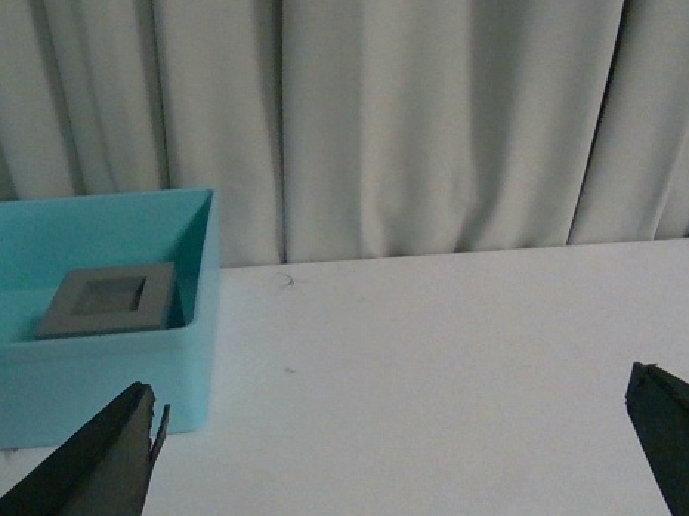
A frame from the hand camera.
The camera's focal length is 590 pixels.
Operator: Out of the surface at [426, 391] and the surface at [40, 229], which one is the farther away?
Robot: surface at [40, 229]
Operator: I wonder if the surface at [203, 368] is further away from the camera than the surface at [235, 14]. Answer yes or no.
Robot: No
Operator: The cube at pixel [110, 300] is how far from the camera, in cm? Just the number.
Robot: 44.7
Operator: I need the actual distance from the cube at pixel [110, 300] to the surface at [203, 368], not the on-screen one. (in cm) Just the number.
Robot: 9.8
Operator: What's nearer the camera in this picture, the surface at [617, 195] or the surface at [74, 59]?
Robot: surface at [74, 59]
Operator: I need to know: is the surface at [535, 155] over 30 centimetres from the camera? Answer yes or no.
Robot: Yes
